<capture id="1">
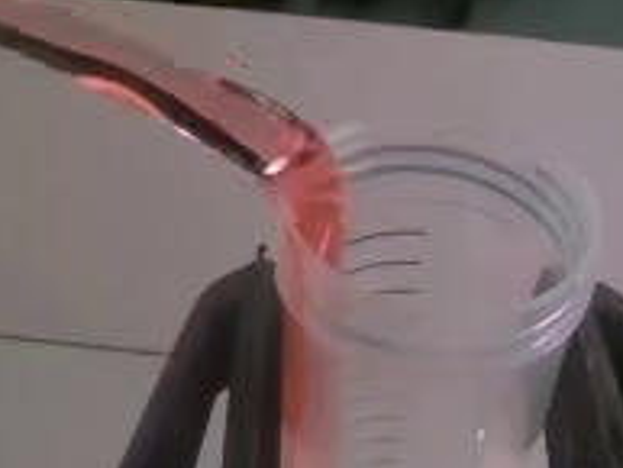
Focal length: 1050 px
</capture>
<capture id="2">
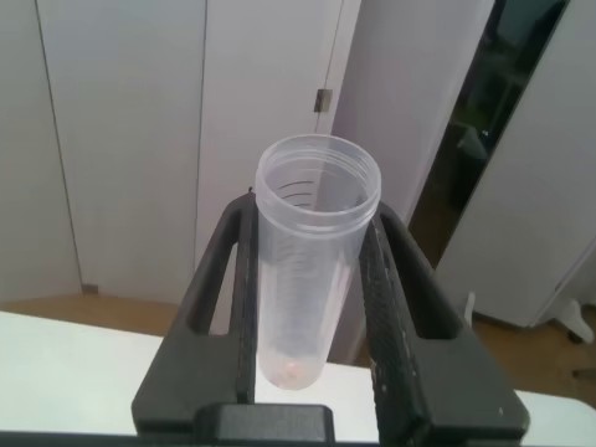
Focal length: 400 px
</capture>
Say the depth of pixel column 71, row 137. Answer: Maybe 1085 mm.
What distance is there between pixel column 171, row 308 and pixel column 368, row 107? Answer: Close to 965 mm.
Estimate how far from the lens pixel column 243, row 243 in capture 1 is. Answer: Roughly 1189 mm.
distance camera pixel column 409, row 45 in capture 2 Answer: Somewhere near 841 mm.
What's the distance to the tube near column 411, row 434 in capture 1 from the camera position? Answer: That's 113 mm.
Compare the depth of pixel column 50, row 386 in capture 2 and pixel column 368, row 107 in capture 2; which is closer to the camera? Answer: Pixel column 50, row 386 in capture 2, by the look of it.
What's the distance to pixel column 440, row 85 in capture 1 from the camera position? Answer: 1220 mm, roughly.
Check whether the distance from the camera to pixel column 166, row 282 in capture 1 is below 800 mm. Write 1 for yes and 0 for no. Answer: 0
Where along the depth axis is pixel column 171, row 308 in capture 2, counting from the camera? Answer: About 1420 mm.
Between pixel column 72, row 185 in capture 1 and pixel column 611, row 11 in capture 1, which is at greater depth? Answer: Pixel column 611, row 11 in capture 1 is more distant.
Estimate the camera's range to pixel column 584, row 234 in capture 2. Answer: Its depth is about 1324 mm.
